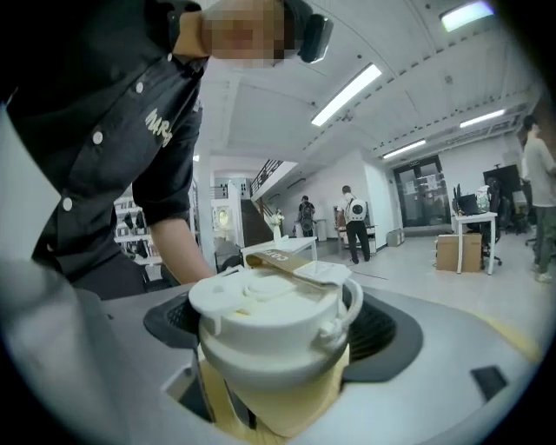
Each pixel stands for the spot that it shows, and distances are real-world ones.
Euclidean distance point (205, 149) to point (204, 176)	0.63 meters
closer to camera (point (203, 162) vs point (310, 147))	point (203, 162)
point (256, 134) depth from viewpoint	2.54 meters
